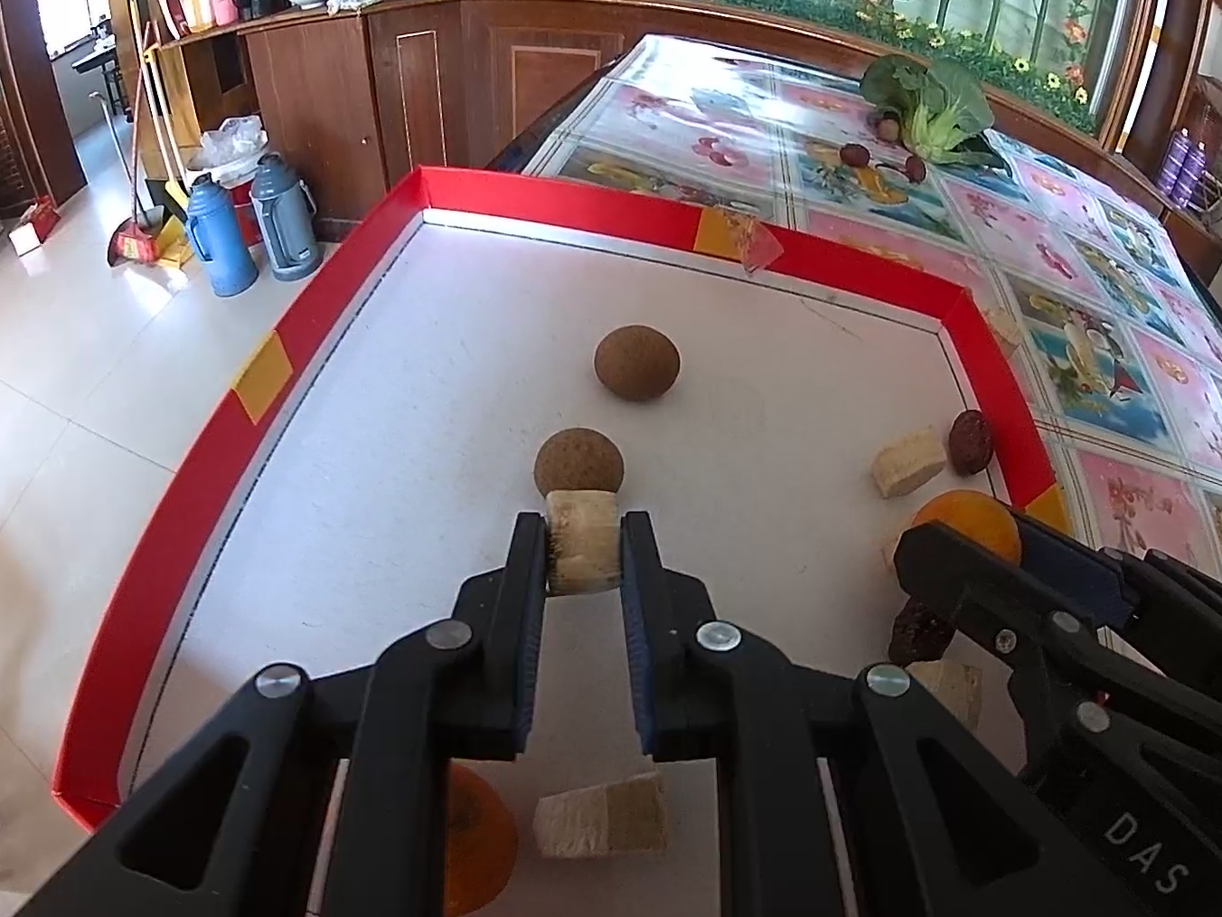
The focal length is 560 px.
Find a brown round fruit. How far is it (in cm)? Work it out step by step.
Position in the image: (578, 460)
Opposite edges: (534, 462), (622, 459)
Size in the image = sqrt((622 - 534)^2 + (462 - 459)^2) = 88 px
Actual size ≈ 2.3 cm
Distance = focal length * actual size / size in the image = 560 * 2.3 / 88 = 14.6 cm
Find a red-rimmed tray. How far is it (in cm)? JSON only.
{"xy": [314, 356], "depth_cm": 17.0}
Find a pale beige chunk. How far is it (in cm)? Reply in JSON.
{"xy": [582, 533], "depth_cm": 11.3}
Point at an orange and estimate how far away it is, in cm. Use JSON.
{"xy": [969, 519], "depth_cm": 10.6}
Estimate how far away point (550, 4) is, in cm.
108.2
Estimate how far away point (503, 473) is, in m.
0.156
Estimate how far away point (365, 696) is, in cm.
7.0
